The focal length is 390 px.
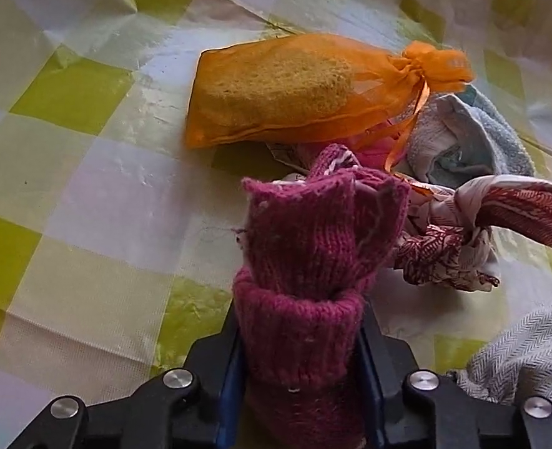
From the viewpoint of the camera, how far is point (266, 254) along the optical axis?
0.321ft

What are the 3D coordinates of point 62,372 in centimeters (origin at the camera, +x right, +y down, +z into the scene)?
(-7.1, 4.9, 10.7)

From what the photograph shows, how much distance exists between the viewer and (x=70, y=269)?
0.127m

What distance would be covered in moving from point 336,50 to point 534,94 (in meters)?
0.315

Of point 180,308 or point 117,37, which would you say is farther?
point 117,37

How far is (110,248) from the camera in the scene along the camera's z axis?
13.7cm

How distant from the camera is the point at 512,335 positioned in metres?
0.134

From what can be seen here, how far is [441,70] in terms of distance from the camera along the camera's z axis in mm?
173

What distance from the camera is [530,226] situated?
113 mm

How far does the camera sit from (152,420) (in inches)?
2.63

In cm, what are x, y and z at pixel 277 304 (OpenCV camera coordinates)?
(0.0, 2.0, 9.3)

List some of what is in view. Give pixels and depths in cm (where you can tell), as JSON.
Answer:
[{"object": "orange mesh bag", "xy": [305, 90]}, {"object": "rolled magenta knit sock", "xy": [311, 275], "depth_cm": 9.8}]

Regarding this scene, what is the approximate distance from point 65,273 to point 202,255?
0.054 meters

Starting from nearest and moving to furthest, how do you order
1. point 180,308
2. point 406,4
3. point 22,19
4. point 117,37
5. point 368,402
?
point 368,402 < point 180,308 < point 22,19 < point 117,37 < point 406,4

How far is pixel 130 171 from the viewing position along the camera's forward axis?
158mm

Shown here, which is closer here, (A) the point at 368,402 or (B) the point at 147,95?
(A) the point at 368,402

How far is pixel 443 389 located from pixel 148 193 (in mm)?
132

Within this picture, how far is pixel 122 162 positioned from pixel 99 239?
1.55 inches
